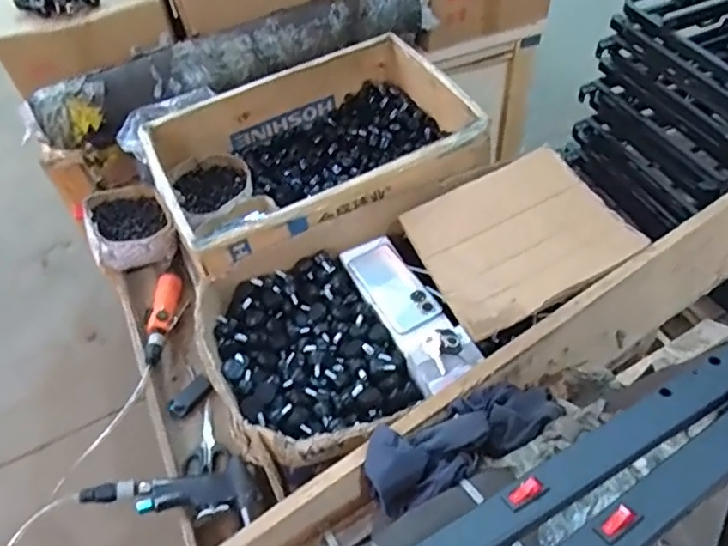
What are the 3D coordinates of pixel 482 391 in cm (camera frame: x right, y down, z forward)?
(13.3, 13.2, 64.8)

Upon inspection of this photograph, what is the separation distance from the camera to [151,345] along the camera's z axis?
0.928m

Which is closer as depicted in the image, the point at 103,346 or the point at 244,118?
the point at 244,118

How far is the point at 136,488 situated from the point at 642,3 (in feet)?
5.191

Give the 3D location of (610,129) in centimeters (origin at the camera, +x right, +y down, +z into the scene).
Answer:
(73.2, -42.6, 172.0)

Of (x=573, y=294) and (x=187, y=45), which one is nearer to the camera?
(x=573, y=294)

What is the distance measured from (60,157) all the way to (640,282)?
1175 millimetres

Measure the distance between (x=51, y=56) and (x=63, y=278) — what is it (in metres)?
1.059

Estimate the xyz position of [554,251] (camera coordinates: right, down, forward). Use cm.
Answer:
(26.3, -2.9, 80.3)

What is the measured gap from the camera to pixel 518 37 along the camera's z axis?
1.471 m

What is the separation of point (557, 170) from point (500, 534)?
62.1cm

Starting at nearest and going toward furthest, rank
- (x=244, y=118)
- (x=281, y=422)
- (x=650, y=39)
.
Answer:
(x=281, y=422) → (x=244, y=118) → (x=650, y=39)

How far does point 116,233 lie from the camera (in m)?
1.060

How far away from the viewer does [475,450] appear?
23.78 inches

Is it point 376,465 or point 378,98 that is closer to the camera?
point 376,465

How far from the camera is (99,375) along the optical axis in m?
1.745

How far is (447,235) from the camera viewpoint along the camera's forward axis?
0.876 m

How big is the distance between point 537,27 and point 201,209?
3.268ft

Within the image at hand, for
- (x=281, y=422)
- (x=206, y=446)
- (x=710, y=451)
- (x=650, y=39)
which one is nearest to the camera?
(x=710, y=451)

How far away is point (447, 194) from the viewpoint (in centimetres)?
91.4

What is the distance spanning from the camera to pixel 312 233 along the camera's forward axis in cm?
87.3

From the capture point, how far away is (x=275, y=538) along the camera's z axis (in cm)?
57.7

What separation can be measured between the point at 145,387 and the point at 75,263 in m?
1.301
